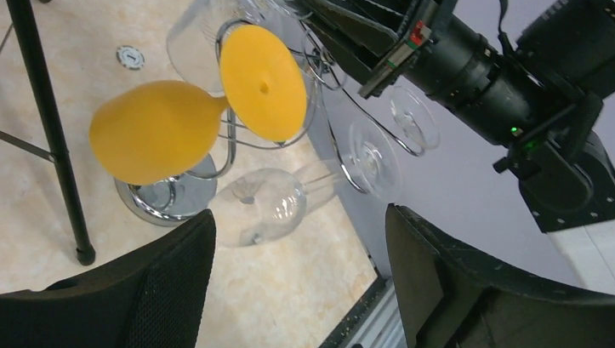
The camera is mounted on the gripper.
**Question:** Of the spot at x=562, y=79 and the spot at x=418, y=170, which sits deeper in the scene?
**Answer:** spot at x=418, y=170

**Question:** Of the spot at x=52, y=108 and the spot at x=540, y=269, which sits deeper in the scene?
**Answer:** spot at x=540, y=269

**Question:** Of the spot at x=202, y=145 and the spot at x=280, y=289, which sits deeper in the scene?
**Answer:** spot at x=280, y=289

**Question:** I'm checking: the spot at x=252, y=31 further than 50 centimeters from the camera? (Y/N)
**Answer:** N

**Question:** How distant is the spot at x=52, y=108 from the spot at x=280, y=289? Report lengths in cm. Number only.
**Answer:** 42.8

